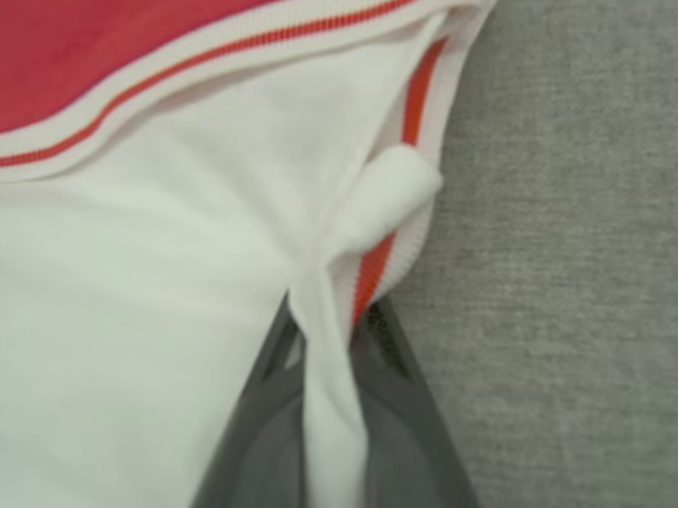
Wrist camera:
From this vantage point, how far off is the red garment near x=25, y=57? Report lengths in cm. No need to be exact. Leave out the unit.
14

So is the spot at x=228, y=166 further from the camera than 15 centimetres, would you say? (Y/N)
N

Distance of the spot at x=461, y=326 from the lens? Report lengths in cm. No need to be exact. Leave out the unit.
10

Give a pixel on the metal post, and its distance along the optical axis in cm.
no metal post in view

